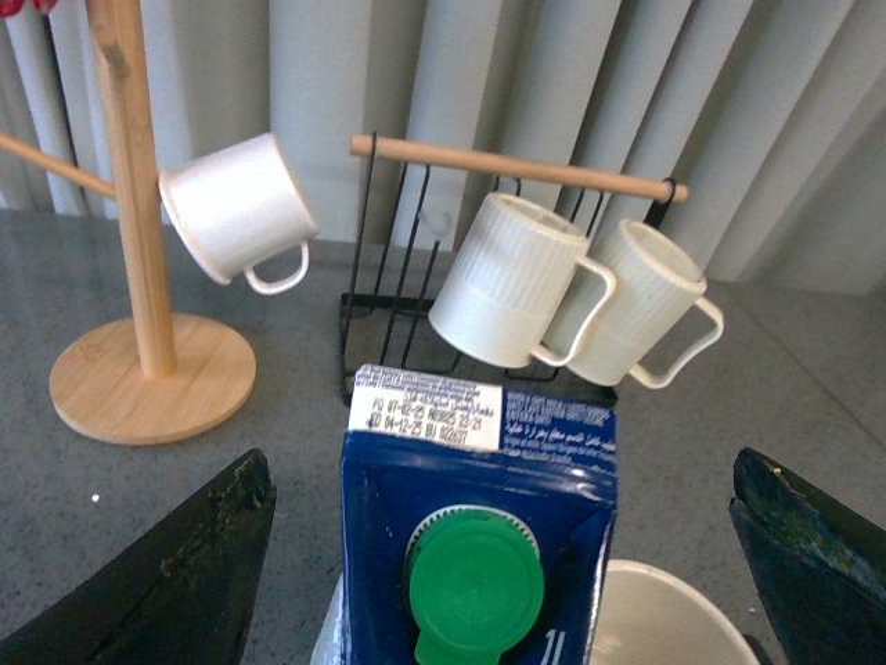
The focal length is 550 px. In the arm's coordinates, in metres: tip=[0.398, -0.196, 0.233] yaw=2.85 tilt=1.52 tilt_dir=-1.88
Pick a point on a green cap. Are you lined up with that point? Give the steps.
Green cap: pixel (474, 583)
Going straight down, the gripper lands at: (453, 550)
Gap right in the picture ≈ 0.006 m
Gap up in the picture ≈ -0.003 m
Picture right, in the arm's axes = (cos(yaw), sin(yaw)) = (cos(2.85), sin(2.85)) = (-0.958, 0.287)
Picture up, in the arm's axes = (-sin(yaw), cos(yaw)) = (-0.287, -0.958)
Move = gap right · picture right + gap up · picture up = 0.006 · (-0.958, 0.287) + (-0.003) · (-0.287, -0.958) = (-0.005, 0.005) m
Goal = tip + move = (0.398, -0.196) + (-0.005, 0.005) = (0.393, -0.191) m
Distance to move = √((-0.005)² + 0.005²) = 0.007 m
Lined up (within 0.02 m)? 0.007 < 0.02, so yes
